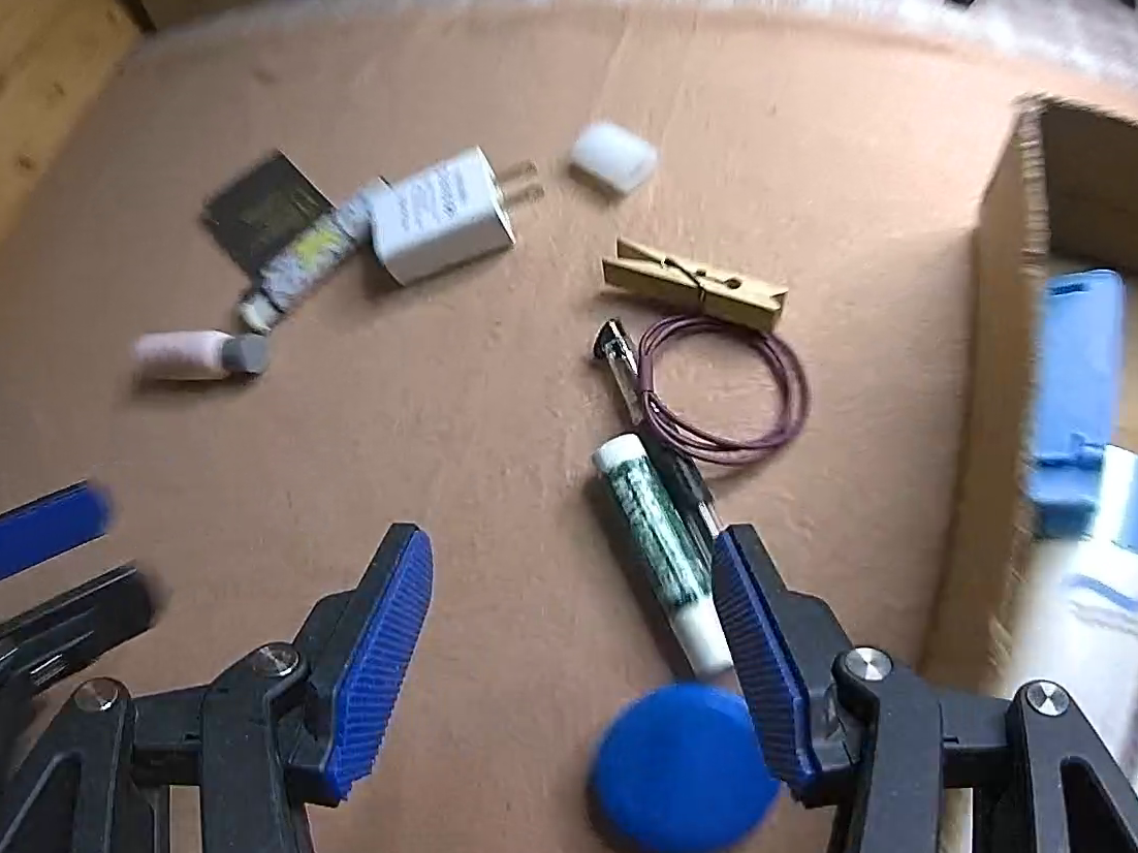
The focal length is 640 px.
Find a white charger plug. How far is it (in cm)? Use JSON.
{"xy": [437, 218], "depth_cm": 21.7}
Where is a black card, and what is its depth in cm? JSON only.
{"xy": [270, 204], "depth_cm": 27.6}
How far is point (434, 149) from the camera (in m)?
0.263
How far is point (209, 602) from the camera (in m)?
0.205
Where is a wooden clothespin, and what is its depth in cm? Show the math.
Pixel: (655, 275)
Opposite edges: (604, 259), (781, 311)
Size in pixels = sqrt((781 - 604)^2 + (311 - 259)^2) = 184 px
Physical size ≈ 5.9 cm
Depth = focal length * physical size / size in pixels = 640 * 5.9 / 184 = 20.5 cm
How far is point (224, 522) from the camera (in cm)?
21.7
